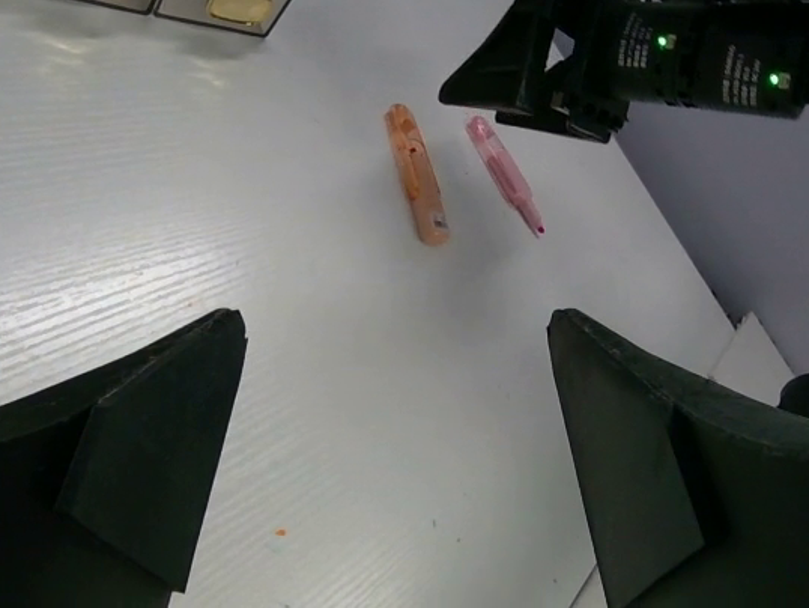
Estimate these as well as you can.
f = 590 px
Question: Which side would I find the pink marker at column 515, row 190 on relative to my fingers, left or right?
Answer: right

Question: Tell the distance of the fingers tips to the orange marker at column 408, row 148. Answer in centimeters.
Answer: 30.3

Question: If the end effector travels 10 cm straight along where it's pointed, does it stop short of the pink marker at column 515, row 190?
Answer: yes

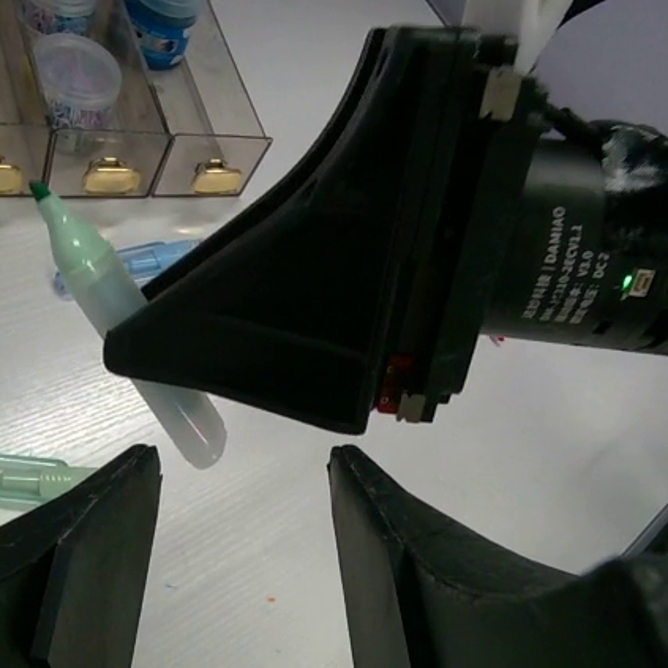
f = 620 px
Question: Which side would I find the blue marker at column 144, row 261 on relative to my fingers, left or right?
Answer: left

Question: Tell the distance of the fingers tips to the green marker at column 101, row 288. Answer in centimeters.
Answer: 6.8

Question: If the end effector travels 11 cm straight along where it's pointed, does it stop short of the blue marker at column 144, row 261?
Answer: yes

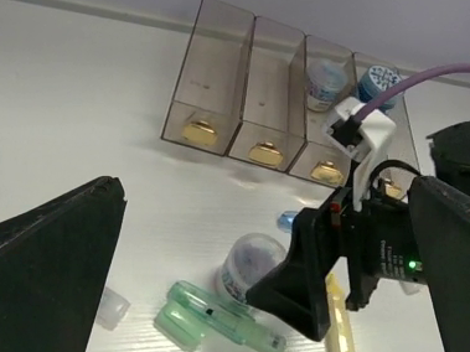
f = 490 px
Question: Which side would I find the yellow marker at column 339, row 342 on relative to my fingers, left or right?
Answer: right

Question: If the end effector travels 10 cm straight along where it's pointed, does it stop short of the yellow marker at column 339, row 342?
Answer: no

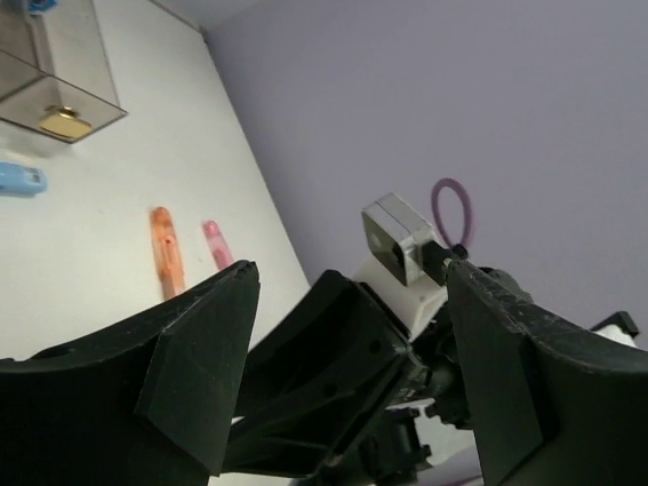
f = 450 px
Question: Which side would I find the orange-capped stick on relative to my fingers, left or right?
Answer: left

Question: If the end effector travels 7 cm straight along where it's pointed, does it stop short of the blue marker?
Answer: yes

